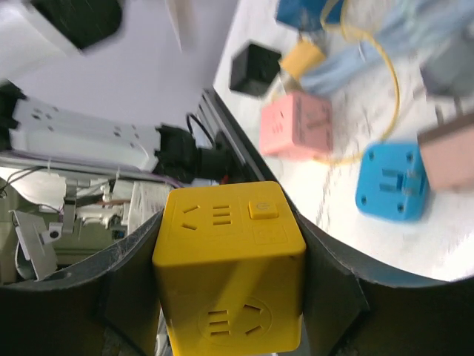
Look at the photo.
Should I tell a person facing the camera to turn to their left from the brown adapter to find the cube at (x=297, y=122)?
no
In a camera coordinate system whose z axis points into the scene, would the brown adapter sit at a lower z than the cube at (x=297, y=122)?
yes
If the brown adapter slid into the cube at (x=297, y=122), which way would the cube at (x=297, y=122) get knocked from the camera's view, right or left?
left
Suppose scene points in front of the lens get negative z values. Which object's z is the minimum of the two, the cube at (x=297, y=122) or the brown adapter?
the cube
